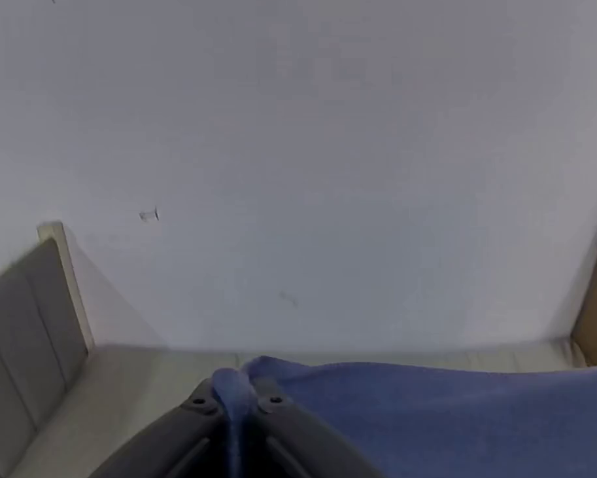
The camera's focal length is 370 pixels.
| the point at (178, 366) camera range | 90 cm. |
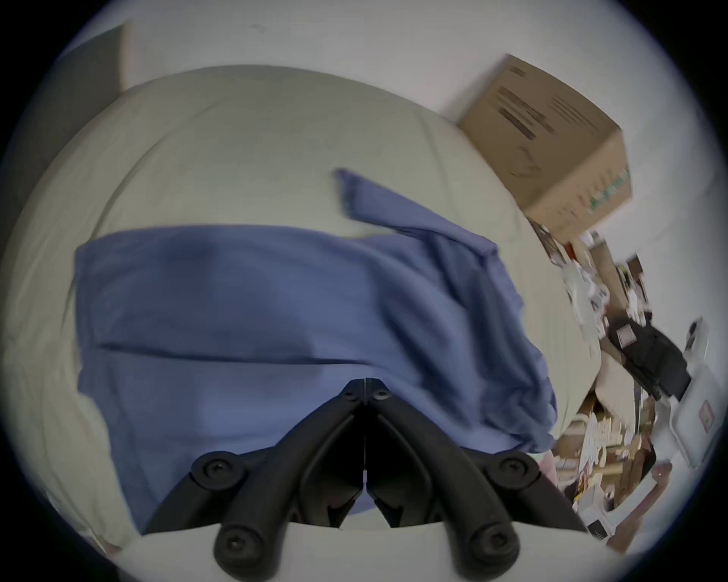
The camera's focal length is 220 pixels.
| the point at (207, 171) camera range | 18 cm. |
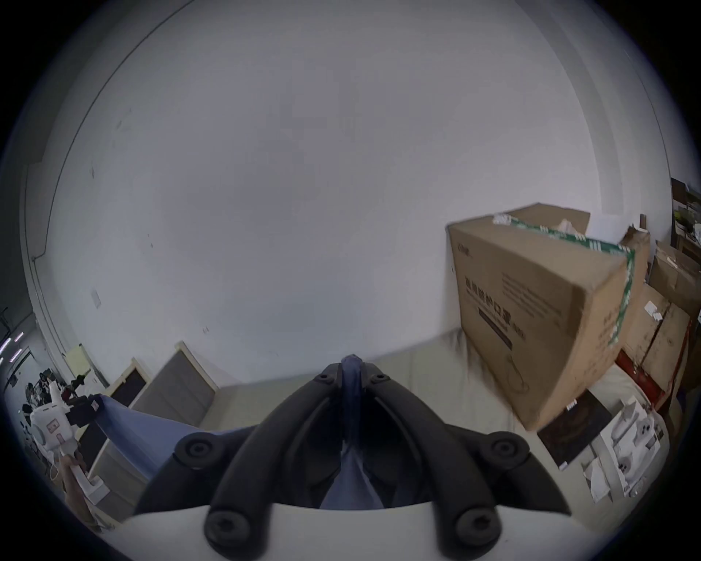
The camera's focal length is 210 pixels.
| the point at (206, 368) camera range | 102 cm. |
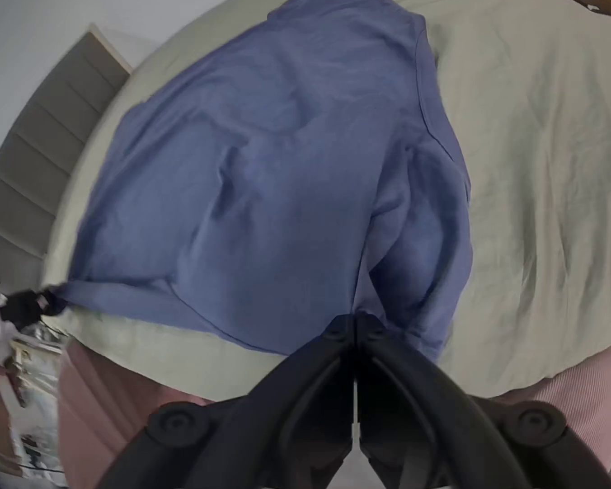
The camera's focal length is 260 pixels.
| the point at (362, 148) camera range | 17 cm. |
